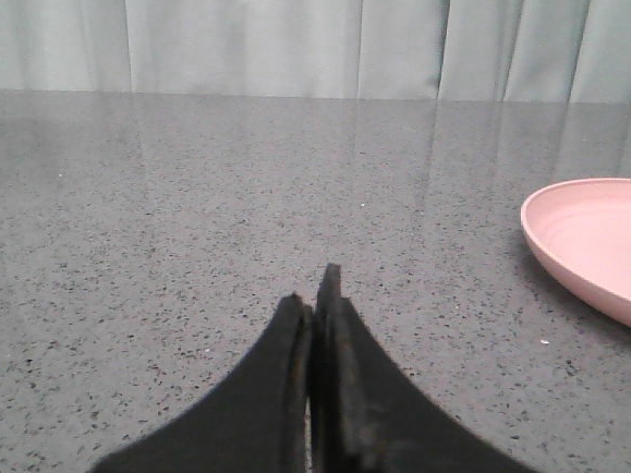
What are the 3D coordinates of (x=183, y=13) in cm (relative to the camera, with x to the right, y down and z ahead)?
(-17.3, -29.3, 69.7)

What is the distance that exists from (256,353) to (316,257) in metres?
0.242

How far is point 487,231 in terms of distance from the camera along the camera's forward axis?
36.5 cm

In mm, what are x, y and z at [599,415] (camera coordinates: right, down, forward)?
(112, 71, 215)

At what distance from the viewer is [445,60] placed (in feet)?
2.395

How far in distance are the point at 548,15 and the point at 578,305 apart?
0.573 m

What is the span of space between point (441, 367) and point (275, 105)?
529 millimetres

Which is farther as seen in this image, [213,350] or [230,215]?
[230,215]

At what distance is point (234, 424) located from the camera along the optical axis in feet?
0.212

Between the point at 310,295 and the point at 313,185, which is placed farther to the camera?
the point at 313,185

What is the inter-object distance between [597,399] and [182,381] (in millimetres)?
172

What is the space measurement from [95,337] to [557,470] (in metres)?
0.200

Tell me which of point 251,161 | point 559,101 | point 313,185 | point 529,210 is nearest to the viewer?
point 529,210

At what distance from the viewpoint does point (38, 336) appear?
254mm

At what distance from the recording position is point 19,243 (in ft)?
1.098

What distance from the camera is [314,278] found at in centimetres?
30.6

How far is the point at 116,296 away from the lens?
0.284 meters

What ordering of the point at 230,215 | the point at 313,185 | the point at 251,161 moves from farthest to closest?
the point at 251,161, the point at 313,185, the point at 230,215

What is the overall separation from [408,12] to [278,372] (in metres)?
0.710

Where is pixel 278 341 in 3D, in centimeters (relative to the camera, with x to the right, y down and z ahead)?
(-0.6, 1.8, 9.2)

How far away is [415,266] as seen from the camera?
321 mm

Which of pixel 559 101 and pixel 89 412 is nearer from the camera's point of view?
pixel 89 412

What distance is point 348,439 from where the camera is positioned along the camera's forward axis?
66mm
